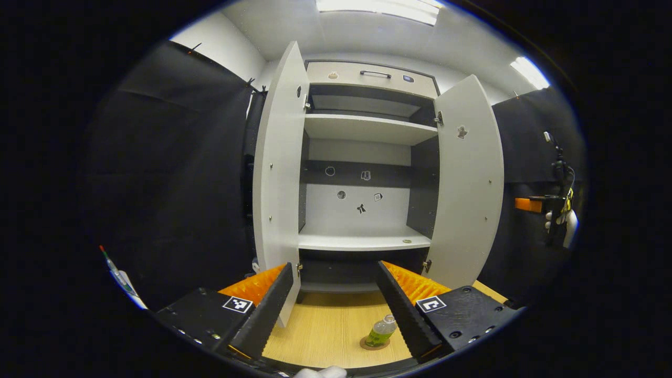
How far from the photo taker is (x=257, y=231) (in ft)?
0.74

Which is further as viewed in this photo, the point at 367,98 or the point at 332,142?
the point at 332,142

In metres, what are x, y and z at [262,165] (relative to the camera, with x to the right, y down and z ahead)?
(-0.109, -0.044, 0.222)

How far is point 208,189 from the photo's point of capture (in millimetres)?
705

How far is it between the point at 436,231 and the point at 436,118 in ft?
1.44

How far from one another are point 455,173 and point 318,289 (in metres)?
0.60

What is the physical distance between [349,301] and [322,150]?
72.7cm

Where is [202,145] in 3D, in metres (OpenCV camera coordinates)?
(-0.693, -0.271, 0.615)

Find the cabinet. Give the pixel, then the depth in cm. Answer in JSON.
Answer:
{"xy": [363, 157], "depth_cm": 71.6}

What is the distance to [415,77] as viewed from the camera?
1.446ft

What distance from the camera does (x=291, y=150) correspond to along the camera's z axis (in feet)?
1.17

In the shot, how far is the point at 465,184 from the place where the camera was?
1.179ft

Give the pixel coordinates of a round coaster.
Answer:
(364,344)

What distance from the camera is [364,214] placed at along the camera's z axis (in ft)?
2.44

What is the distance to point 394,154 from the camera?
72.3 cm

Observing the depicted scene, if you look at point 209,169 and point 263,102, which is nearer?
point 209,169

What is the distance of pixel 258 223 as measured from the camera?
0.742 feet

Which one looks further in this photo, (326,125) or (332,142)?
(332,142)

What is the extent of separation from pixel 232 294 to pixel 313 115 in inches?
19.75
